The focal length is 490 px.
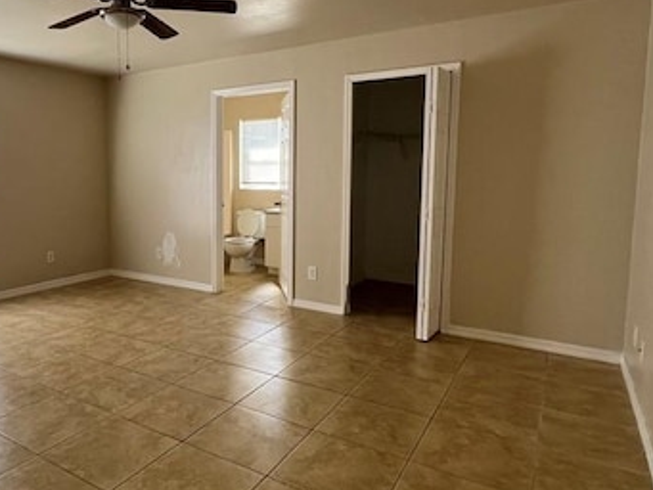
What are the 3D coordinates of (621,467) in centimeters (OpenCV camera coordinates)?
(122, 96, 254)

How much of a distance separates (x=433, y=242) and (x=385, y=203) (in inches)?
73.7

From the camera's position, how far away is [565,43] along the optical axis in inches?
144

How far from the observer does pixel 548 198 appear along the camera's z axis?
385cm

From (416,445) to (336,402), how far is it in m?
0.51

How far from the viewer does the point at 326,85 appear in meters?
4.34

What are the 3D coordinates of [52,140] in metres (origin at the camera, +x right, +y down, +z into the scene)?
(-3.01, -1.15, 4.84)

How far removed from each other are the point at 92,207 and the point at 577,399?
16.1ft

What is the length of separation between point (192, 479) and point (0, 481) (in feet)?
2.67

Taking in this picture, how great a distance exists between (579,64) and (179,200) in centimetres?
370

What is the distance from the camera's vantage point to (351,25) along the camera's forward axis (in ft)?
12.7

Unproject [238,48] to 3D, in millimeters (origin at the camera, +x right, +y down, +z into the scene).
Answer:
(-839, -1817, 4378)

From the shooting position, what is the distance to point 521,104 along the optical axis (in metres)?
3.82

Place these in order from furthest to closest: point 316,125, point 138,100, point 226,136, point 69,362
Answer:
point 226,136 > point 138,100 > point 316,125 > point 69,362

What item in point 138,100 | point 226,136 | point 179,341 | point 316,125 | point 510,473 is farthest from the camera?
point 226,136

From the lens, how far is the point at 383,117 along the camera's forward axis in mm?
5548

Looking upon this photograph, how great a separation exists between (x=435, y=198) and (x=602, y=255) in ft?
3.60

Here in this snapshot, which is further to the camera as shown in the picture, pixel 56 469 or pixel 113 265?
pixel 113 265

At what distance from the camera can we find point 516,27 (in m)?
3.75

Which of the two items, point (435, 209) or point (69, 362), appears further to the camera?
point (435, 209)

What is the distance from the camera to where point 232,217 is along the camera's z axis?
275 inches

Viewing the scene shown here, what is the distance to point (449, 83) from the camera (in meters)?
3.78
